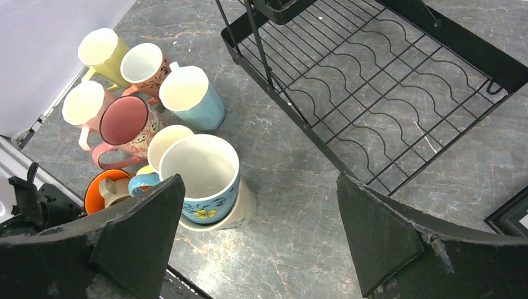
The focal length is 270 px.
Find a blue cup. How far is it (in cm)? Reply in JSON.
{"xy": [189, 96], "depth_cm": 41.8}
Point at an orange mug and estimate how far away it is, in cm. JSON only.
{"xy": [146, 70], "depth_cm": 47.3}
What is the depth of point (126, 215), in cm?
8.9
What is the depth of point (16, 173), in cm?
57.8
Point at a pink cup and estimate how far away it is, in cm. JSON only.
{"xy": [132, 121], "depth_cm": 41.6}
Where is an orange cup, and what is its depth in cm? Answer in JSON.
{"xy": [94, 199], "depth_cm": 43.4}
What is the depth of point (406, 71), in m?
0.455
